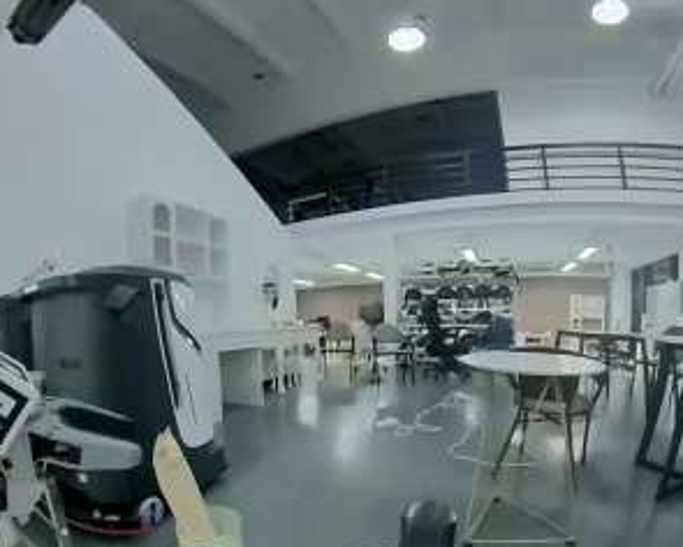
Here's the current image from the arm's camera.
- Compare the surface at [285, 151] with the surface at [204, 390]: which one is closer to the camera?
= surface at [204, 390]
- Q: distance between the surface at [487, 290] and the surface at [526, 395] (feet)? Number only.
= 14.8
- Depth-wise, the surface at [498, 316] or the surface at [98, 501]: which comes first?
= surface at [98, 501]
- Camera-to-surface at [526, 395] range (feet)? Number only.
= 5.3
- Work out how far the surface at [487, 290] is from the camera's viewpoint. Use feet. Number only.
= 19.2
- Camera-to-surface at [561, 181] range (feet)? Number only.
= 18.8
- Now find how far the surface at [285, 151] is from the surface at [561, 181]. Use feet. Number only.
= 18.8
